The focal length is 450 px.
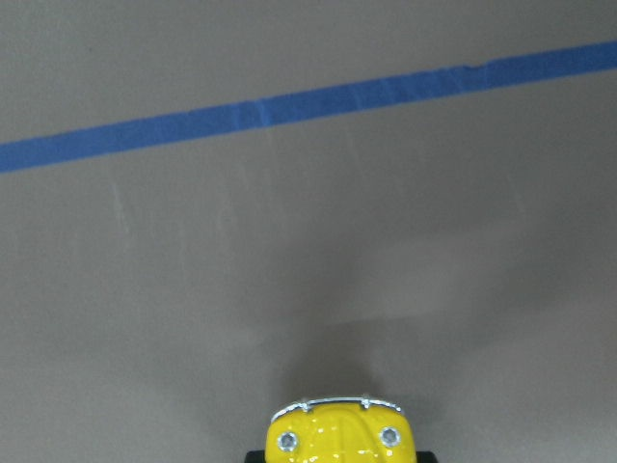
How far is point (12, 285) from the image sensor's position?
0.16m

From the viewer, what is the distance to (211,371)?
169 millimetres

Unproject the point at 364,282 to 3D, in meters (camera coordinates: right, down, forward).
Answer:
(0.021, 0.018, 0.169)

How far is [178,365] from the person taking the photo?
168 millimetres

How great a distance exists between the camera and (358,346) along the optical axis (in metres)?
0.17

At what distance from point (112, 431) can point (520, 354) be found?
0.16m

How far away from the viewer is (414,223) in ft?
0.55

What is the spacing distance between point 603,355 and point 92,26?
0.749ft

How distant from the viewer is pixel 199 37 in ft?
0.53

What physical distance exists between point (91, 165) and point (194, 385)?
0.294 ft

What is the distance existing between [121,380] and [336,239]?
0.316 ft

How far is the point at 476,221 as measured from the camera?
0.17 m

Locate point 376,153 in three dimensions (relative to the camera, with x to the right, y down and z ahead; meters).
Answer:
(0.025, -0.029, 0.166)

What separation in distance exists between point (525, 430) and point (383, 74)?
0.15 meters

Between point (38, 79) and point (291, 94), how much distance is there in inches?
3.58

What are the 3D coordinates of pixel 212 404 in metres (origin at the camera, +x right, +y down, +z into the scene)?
(-0.036, 0.065, 0.169)

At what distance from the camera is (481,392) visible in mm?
173

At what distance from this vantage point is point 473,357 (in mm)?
172
